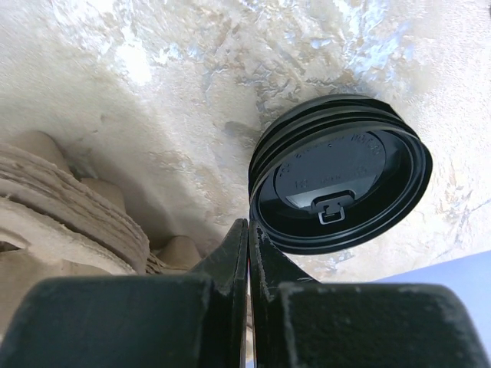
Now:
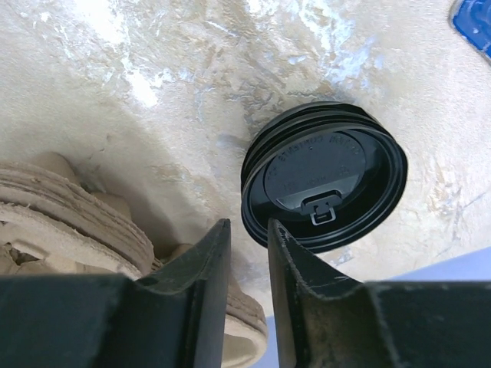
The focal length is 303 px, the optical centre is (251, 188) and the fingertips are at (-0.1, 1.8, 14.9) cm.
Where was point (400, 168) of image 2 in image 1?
[422, 171]
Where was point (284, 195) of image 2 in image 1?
[294, 193]
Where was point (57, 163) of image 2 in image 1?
[44, 144]
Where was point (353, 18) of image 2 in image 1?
out of view
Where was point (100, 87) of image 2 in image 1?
[95, 60]
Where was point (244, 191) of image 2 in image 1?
[255, 189]
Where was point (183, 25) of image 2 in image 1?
out of view
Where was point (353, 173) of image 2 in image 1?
[370, 174]
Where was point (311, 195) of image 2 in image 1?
[323, 194]
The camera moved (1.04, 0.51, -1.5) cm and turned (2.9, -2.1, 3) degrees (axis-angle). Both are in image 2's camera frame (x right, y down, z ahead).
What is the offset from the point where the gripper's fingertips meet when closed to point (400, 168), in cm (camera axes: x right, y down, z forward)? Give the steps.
Same point in image 1: (422, 171)
Lens distortion: small
With the camera's turn undone = (422, 171) rotated by (-2.9, 2.1, -3) degrees = (436, 177)
Shift in x = 436 − 400 = 36 px
Pixels from centre = 436 − 251 = 185 px
Depth = (focal length × move right − pixels from centre × move ahead) / shift = (303 × 1.04 − 185 × (-1.5)) / 36 = (315.12 − (-277.5)) / 36 = 592.62 / 36 = 16.5 cm
Right of the camera = (x − centre x) × depth / focal length = (400 − 251) × 16.5 / 303 = 8.1 cm
Down from the camera = (y − centre y) × depth / focal length = (168 − 188) × 16.5 / 303 = -1.1 cm
Offset = (right, down, depth) − fingertips = (8.1, -1.1, 16.5) − (-0.1, 1.8, 14.9) = (8.2, -2.9, 1.6) cm
Would closing now pinch that exact spot? no
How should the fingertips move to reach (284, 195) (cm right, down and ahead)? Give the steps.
Same point in image 1: (294, 193)
Lens distortion: small
With the camera's turn undone = (294, 193) rotated by (-2.9, 2.1, -3) degrees = (306, 206)
Shift in x = 306 − 284 = 22 px
Pixels from centre = 306 − 251 = 55 px
Depth = (focal length × move right − pixels from centre × move ahead) / shift = (303 × 1.04 − 55 × (-1.5)) / 22 = (315.12 − (-82.5)) / 22 = 397.62 / 22 = 18.1 cm
Right of the camera = (x − centre x) × depth / focal length = (284 − 251) × 18.1 / 303 = 2.0 cm
Down from the camera = (y − centre y) × depth / focal length = (195 − 188) × 18.1 / 303 = 0.4 cm
Offset = (right, down, depth) − fingertips = (2.0, 0.4, 18.1) − (-0.1, 1.8, 14.9) = (2.1, -1.4, 3.2) cm
Would closing now pinch that exact spot? no
